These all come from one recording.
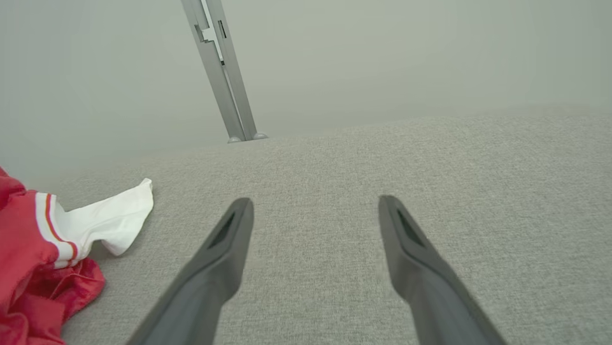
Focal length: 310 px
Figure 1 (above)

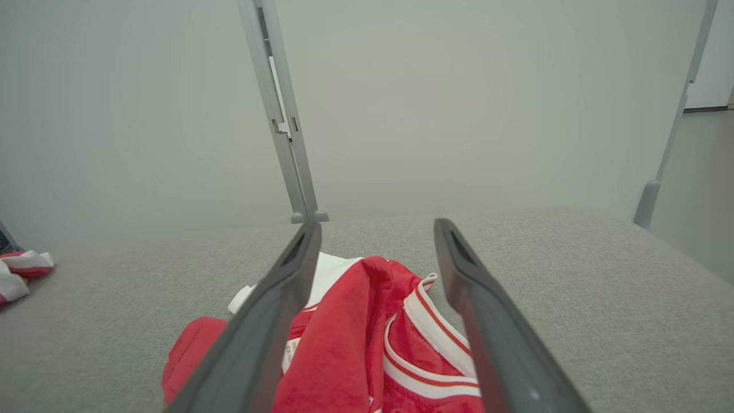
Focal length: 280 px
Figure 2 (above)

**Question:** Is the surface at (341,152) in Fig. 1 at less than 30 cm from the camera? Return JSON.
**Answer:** {"estimate": false}

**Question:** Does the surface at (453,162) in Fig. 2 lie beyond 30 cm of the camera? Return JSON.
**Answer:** {"estimate": true}

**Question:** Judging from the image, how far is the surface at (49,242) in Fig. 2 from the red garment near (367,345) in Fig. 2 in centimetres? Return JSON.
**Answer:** {"estimate_cm": 123.8}

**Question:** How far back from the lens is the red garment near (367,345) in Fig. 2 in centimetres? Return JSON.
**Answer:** {"estimate_cm": 21.0}

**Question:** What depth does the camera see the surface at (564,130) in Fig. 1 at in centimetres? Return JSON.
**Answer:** {"estimate_cm": 33.4}

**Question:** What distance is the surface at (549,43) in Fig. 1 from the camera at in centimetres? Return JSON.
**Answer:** {"estimate_cm": 65.5}

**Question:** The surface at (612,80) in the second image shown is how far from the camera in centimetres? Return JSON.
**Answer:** {"estimate_cm": 63.2}

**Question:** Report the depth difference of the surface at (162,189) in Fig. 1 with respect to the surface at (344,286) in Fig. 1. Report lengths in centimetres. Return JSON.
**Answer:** {"estimate_cm": 14.7}

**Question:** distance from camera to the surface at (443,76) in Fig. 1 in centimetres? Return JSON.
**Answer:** {"estimate_cm": 69.9}

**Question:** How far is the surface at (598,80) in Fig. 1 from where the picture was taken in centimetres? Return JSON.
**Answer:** {"estimate_cm": 69.0}

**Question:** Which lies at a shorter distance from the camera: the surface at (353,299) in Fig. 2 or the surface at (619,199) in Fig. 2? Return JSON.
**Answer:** {"estimate": "surface at (353,299) in Fig. 2"}

